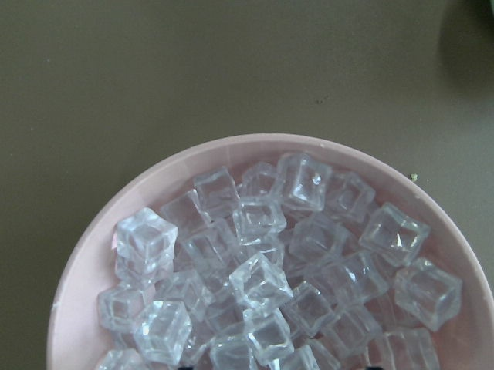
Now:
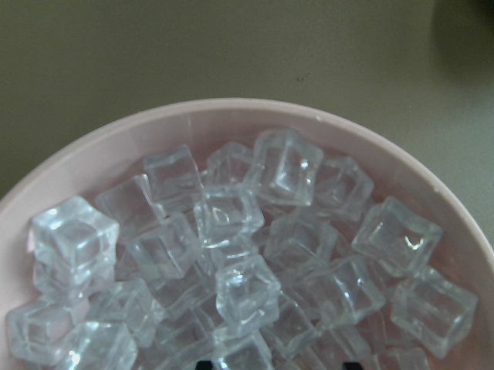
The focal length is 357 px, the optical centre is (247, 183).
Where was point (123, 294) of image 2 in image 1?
[180, 281]
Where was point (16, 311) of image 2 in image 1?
[104, 292]
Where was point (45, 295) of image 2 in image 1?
[124, 282]
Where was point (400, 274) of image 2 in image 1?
[398, 264]
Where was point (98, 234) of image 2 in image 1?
[163, 235]
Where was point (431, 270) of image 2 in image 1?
[426, 261]
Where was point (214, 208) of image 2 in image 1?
[247, 214]
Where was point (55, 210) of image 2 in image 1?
[131, 218]
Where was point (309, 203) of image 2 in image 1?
[321, 209]
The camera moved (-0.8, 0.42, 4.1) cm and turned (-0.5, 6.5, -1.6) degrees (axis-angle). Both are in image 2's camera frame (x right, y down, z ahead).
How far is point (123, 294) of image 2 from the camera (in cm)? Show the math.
In image 1: (180, 281)
Lens distortion: small
Without the rotation = (180, 281) rotated by (0.5, -6.5, 1.6) degrees = (134, 278)
Shift in y = 278 - 294 = -16 px
Pixels from centre = 278 - 183 = 95 px
Depth = (focal length * move down - pixels from centre * move ahead) / shift = (357 * 0.42 - 95 * 4.1) / (-16) = (149.94 - 389.5) / (-16) = -239.56 / (-16) = 15.0 cm
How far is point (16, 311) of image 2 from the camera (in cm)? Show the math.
In image 1: (104, 292)
Lens distortion: small
Without the rotation = (104, 292) rotated by (0.5, -6.5, 1.6) degrees = (52, 290)
Shift in x = 52 - 16 = 36 px
Pixels from centre = 52 - 247 = -195 px
Depth = (focal length * move right - pixels from centre * move ahead) / shift = (357 * (-0.8) - (-195) * 4.1) / 36 = (-285.6 - (-799.5)) / 36 = 513.9 / 36 = 14.3 cm
